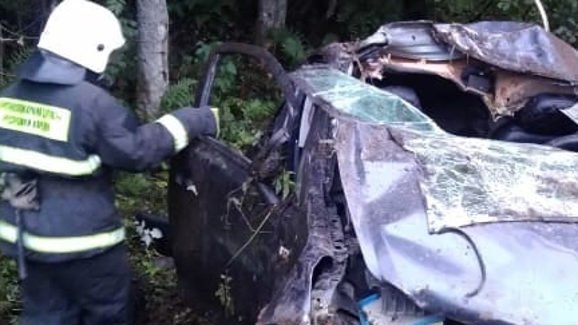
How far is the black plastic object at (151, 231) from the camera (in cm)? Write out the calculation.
Edges: (159, 216), (159, 255)
Actual size: about 18.6 cm
Size in pixels = 255 - 216 = 39 px
Focal length: about 870 px
Depth = focal length * actual size / size in pixels = 870 * 18.6 / 39 = 414.9 cm
